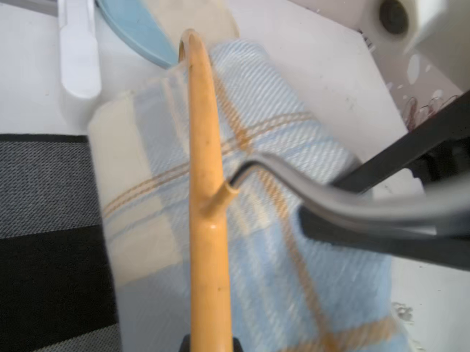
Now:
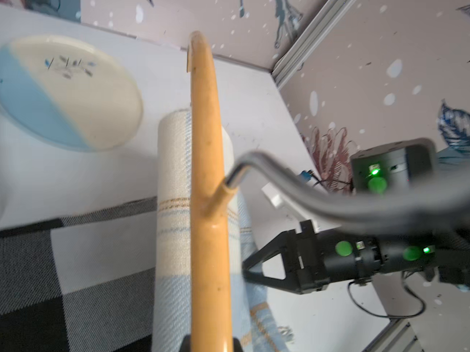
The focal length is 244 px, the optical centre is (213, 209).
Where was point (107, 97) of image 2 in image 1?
[204, 22]
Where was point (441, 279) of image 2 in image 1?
moved
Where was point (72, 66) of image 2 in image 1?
out of view
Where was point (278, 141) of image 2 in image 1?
[372, 105]
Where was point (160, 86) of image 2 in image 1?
[253, 25]
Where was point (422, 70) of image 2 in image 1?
out of view
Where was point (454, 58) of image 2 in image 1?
out of view
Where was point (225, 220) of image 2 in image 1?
moved
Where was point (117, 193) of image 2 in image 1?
hidden
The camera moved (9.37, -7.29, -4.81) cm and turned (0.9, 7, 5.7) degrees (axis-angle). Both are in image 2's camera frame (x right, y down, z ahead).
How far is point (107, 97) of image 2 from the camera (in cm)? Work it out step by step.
In image 1: (204, 22)
Lens distortion: small, but non-square pixels can throw off triangulation
Depth ≈ 40.7 cm
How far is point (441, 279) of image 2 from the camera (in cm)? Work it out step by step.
In image 1: it moved, so can't triangulate
Depth ≈ 20.5 cm
